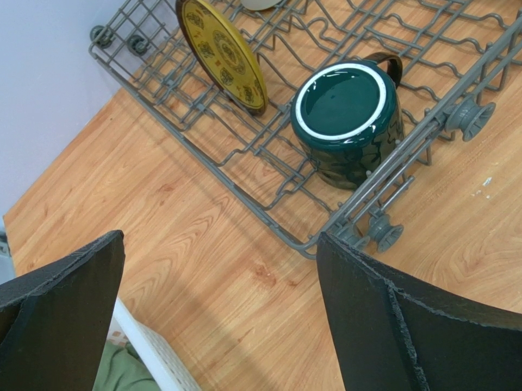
Would a rule saying the gripper must be to the left of the teal mug, in the camera's view, be satisfied?
Yes.
To slide the teal mug toward the centre of the photo, which side of it should I push, left or right?
Right.
